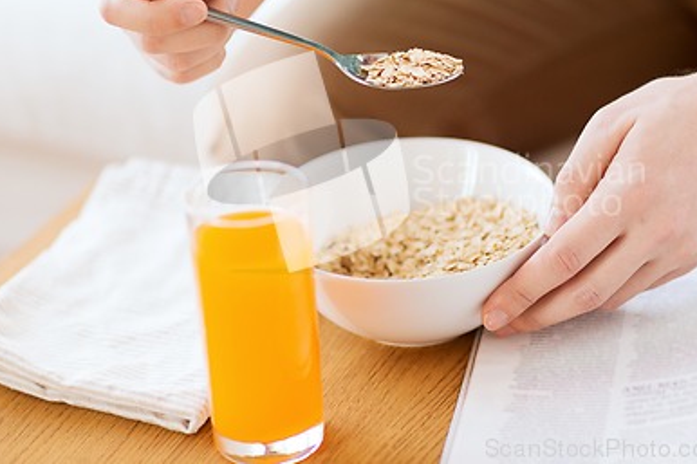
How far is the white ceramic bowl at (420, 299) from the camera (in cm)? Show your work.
Edge pixels: (312, 223), (547, 223)
Real size ~ 11.4 cm
Apparent size = 547 - 312 = 235 px
Focal length ~ 1940 px
Distance = focal length * real size / apparent size = 1940 * 11.4 / 235 = 94.1 cm
